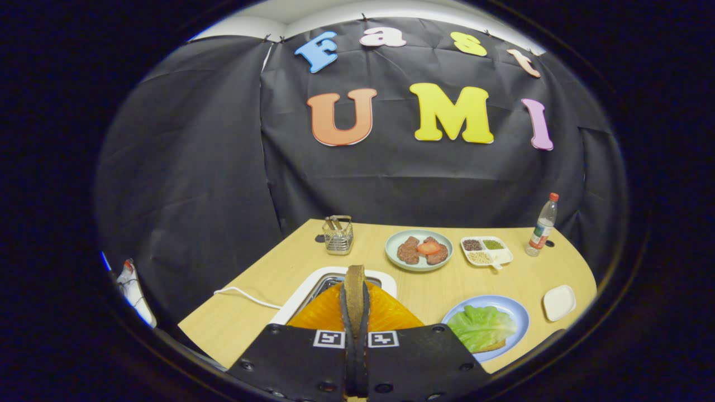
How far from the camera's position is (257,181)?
0.79 m

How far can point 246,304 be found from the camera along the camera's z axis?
1.008 ft

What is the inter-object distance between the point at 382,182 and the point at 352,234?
32.2cm

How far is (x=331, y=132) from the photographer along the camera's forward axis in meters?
0.76

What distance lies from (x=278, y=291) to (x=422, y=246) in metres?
0.44

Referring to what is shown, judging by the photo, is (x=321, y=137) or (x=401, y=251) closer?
(x=401, y=251)

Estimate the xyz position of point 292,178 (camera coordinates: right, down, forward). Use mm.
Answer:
(-361, -158, 868)

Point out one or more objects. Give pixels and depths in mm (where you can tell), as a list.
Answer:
- small white dish [558, 302]
- bottle [543, 225]
- wooden table [262, 273]: 444 mm
- blue plate [516, 312]
- toaster [313, 288]: 193 mm
- wire holder [338, 235]

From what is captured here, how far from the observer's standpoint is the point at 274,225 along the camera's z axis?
3.045 feet

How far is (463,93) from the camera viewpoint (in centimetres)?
53.9

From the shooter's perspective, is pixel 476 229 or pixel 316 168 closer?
pixel 476 229

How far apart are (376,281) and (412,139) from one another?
67.4 cm

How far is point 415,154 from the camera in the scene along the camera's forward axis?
2.334ft

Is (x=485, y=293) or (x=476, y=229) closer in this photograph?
(x=485, y=293)

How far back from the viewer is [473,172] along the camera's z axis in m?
0.66

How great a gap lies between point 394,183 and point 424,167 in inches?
6.08

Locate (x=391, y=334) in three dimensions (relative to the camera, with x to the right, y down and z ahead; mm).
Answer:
(14, 70, 62)

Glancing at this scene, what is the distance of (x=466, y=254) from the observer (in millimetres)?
449
